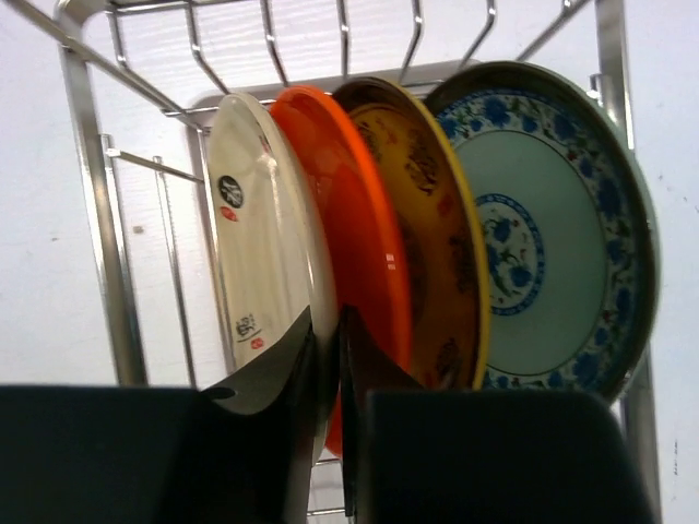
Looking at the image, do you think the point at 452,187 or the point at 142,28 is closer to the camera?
the point at 452,187

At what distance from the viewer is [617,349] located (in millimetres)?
134

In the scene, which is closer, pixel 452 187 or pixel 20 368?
pixel 452 187

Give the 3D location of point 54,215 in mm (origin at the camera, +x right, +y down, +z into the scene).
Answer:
(-192, -34, 275)

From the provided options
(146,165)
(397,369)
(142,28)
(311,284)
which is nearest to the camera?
(397,369)

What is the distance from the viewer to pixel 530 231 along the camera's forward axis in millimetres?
169

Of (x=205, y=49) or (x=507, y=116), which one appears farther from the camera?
(x=205, y=49)

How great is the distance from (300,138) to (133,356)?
99 millimetres

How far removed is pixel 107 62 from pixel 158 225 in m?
0.145

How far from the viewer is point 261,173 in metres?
0.188

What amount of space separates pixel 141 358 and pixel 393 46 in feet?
0.761

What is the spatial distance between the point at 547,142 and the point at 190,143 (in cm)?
21.1

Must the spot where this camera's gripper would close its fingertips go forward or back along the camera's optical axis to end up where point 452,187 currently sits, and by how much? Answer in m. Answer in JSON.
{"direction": "back", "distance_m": 0.020}

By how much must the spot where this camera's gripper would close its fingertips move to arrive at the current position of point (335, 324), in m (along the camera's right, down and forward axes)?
(0.002, 0.000, -0.022)

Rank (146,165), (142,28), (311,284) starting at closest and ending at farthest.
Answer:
(311,284), (146,165), (142,28)

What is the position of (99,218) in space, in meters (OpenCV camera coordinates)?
(-0.081, -0.016, 0.138)

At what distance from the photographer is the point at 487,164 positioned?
0.605 ft

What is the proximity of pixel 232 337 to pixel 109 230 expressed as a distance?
0.114 meters

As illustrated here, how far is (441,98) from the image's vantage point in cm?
18.7

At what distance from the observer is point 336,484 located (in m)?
0.285

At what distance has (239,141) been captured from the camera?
0.187m

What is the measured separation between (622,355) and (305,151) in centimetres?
12.9

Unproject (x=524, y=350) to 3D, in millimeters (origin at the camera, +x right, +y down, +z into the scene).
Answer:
(74, 35, 180)

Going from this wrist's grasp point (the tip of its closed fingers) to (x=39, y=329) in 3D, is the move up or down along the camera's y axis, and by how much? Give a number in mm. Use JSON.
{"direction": "down", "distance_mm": 24}

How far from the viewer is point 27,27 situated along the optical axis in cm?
26.5

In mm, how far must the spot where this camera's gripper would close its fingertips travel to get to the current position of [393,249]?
40

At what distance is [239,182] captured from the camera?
0.679 ft
